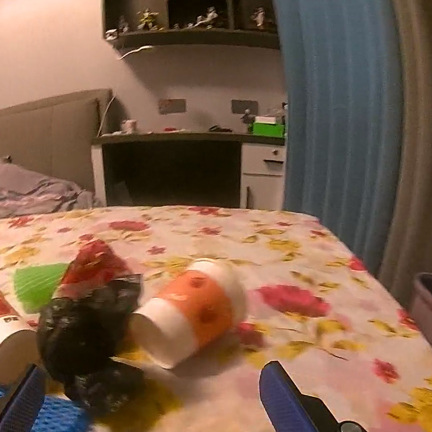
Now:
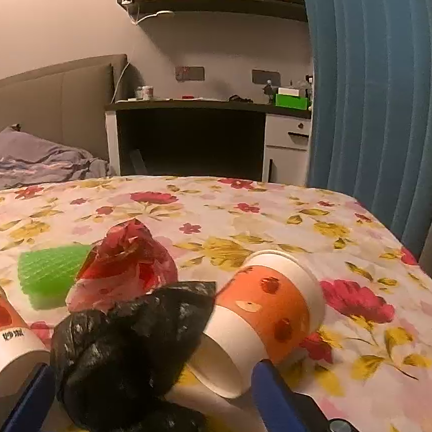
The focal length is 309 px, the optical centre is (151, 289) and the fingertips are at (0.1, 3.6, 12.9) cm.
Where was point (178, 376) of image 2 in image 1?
[129, 349]
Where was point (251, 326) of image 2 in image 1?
[181, 312]
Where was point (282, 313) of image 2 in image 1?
[205, 302]
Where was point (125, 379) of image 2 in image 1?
[85, 339]
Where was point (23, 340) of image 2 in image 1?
[18, 323]
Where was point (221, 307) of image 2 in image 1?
[159, 298]
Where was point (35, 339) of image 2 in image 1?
[26, 323]
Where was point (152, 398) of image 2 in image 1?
[106, 359]
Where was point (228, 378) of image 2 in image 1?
[166, 353]
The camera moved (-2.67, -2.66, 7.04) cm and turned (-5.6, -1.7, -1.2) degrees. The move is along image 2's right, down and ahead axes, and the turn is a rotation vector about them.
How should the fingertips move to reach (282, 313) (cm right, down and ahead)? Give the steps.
Match in image 1: (205, 302)
Lens distortion: too large to triangulate
Depth ≈ 16.6 cm
Right of the camera ≈ 7.6 cm
Down from the camera ≈ 1.4 cm
Offset = (right, down, depth) − fingertips = (7.6, 1.4, 16.6) − (0.1, 3.6, 12.9) = (7.5, -2.2, 3.7) cm
Is that point where the fingertips would close? no
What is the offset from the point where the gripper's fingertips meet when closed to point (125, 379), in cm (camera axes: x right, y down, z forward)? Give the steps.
Match in image 1: (85, 339)
Lens distortion: small
With the camera's turn undone = (85, 339) rotated by (5.6, 1.7, 1.2) degrees = (94, 307)
Parallax in y = 307 − 379 = -72 px
Pixels from centre = 307 − 289 = 18 px
Depth = (focal length × move down − pixels from centre × move ahead) / parallax = (309 × (-2.66) − 18 × 7.04) / (-72) = (-821.94 − 126.72) / (-72) = -948.66 / (-72) = 13.2 cm
Right of the camera ≈ -1.2 cm
Down from the camera ≈ 4.0 cm
Offset = (right, down, depth) − fingertips = (-1.2, 4.0, 13.2) − (0.1, 3.6, 12.9) = (-1.3, 0.4, 0.3) cm
Is that point where the fingertips would close? yes
